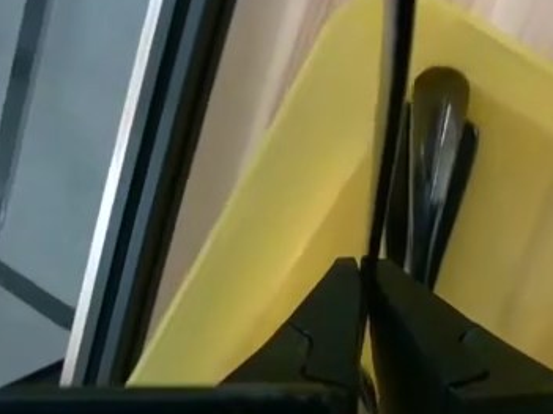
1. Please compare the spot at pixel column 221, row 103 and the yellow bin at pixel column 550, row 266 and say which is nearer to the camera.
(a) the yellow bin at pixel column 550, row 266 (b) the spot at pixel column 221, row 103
(a) the yellow bin at pixel column 550, row 266
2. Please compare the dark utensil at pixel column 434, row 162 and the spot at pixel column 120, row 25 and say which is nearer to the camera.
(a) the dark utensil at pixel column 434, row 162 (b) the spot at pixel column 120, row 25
(a) the dark utensil at pixel column 434, row 162
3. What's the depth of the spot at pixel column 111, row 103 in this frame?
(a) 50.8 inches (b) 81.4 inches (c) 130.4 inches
(a) 50.8 inches
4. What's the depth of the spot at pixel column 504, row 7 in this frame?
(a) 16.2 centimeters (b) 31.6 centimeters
(a) 16.2 centimeters
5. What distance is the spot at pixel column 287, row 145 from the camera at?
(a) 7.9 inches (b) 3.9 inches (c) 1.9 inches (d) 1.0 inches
(a) 7.9 inches
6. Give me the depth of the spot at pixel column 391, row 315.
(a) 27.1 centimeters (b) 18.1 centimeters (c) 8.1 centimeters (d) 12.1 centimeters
(c) 8.1 centimeters
